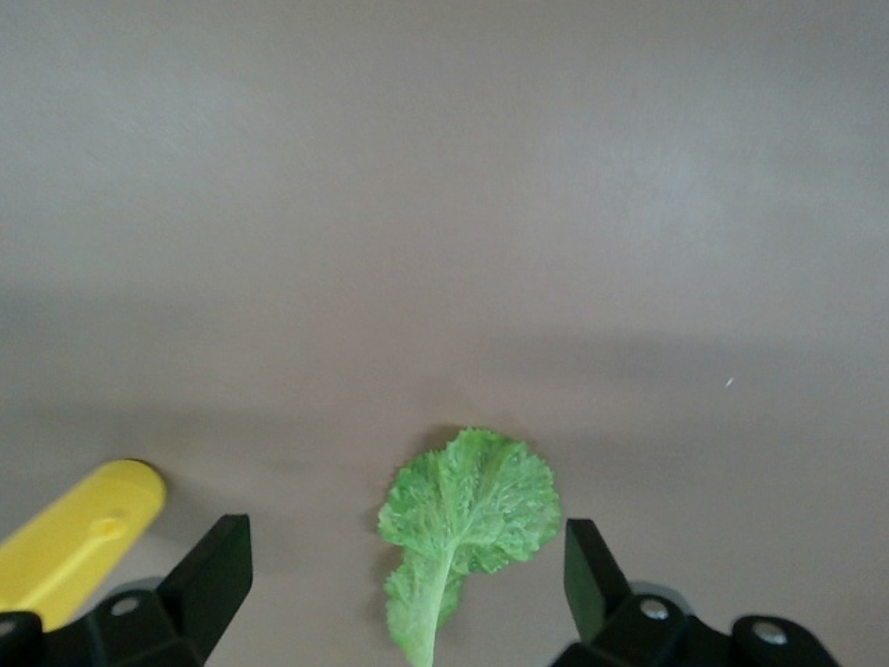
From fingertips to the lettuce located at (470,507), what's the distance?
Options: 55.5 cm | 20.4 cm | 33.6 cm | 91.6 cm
20.4 cm
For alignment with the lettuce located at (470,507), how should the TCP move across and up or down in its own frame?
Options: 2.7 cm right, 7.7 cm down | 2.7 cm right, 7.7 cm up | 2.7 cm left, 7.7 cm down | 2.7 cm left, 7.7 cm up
2.7 cm right, 7.7 cm down
